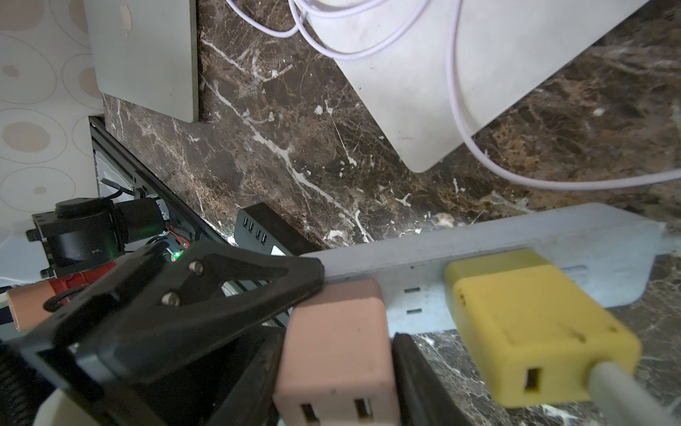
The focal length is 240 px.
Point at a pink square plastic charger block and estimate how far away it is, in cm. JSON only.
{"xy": [334, 388], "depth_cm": 6.9}
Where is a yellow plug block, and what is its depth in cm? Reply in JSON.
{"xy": [514, 336], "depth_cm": 7.2}
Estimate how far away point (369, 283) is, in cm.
10.8
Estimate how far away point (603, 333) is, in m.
0.068
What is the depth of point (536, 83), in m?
0.136
